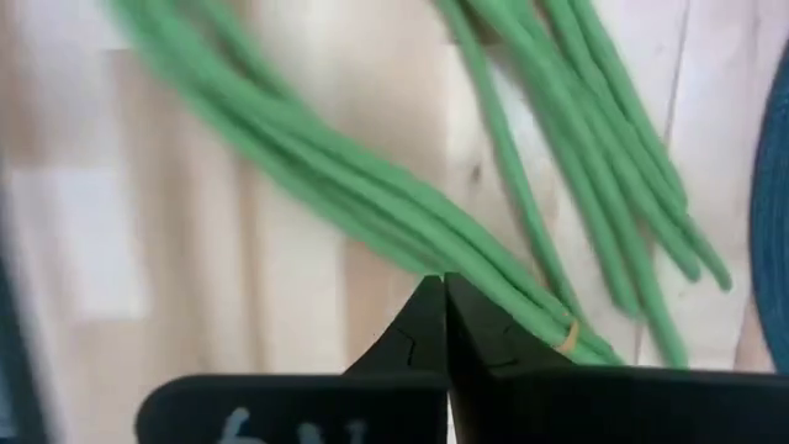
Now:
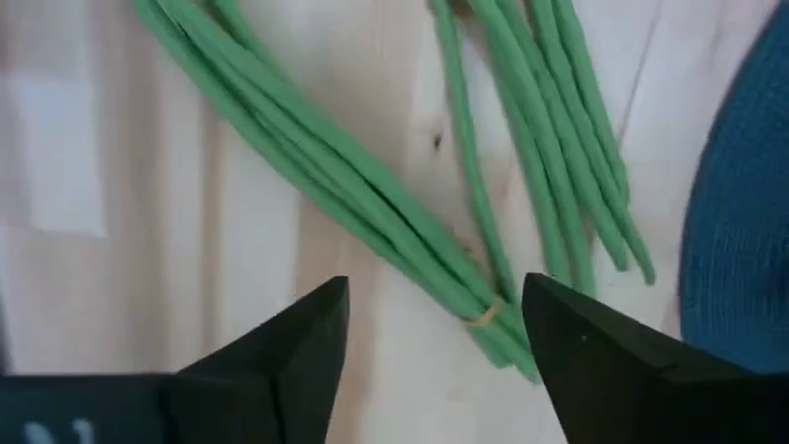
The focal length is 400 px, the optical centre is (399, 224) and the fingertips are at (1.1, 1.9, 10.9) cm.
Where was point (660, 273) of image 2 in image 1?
[735, 277]
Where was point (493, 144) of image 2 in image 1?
[536, 166]
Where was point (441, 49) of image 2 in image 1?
[471, 81]
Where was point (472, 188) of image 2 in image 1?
[526, 214]
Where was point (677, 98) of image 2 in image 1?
[719, 91]
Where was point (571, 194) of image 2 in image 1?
[623, 205]
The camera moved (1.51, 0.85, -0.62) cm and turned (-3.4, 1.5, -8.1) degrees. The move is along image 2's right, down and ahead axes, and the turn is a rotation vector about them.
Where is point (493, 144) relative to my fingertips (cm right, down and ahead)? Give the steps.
Match in image 1: (536, 166)
Lens distortion: small
Corrected for the turn = (536, 166) rotated by (3.4, -1.5, 8.1) degrees = (534, 161)
Shift in x = 534 - 493 = 41 px
Pixels from centre = 534 - 399 = 135 px
Depth = (focal length · move right - pixels from centre · move ahead) / shift = (400 · 1.51 - 135 · (-0.62)) / 41 = (604 - (-83.7)) / 41 = 687.7 / 41 = 16.8 cm
Right of the camera = (x - centre x) · depth / focal length = (493 - 399) · 16.8 / 400 = 3.9 cm
Down from the camera = (y - centre y) · depth / focal length = (144 - 224) · 16.8 / 400 = -3.4 cm
From the fingertips = (right, down, depth) - fingertips = (3.9, -3.4, 16.8) - (1.1, 1.9, 10.9) = (2.8, -5.3, 5.9) cm
Between the fingers? no
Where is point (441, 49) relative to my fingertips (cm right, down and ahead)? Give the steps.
Match in image 1: (471, 81)
Lens distortion: small
Corrected for the turn = (471, 81) rotated by (3.4, -1.5, 8.1) degrees = (483, 66)
Shift in x = 483 - 441 = 42 px
Pixels from centre = 483 - 399 = 84 px
Depth = (focal length · move right - pixels from centre · move ahead) / shift = (400 · 1.51 - 84 · (-0.62)) / 42 = (604 - (-52.08)) / 42 = 656.08 / 42 = 15.6 cm
Right of the camera = (x - centre x) · depth / focal length = (441 - 399) · 15.6 / 400 = 1.6 cm
Down from the camera = (y - centre y) · depth / focal length = (49 - 224) · 15.6 / 400 = -6.8 cm
From the fingertips = (right, down, depth) - fingertips = (1.6, -6.8, 15.6) - (1.1, 1.9, 10.9) = (0.5, -8.7, 4.7) cm
Between the fingers? no
